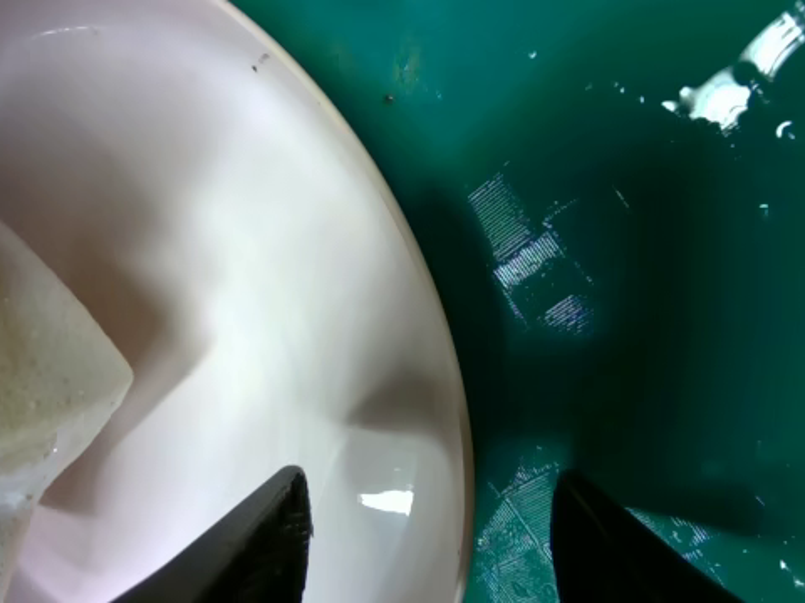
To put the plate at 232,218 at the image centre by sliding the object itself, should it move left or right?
Right
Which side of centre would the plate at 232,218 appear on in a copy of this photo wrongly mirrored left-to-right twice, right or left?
Left
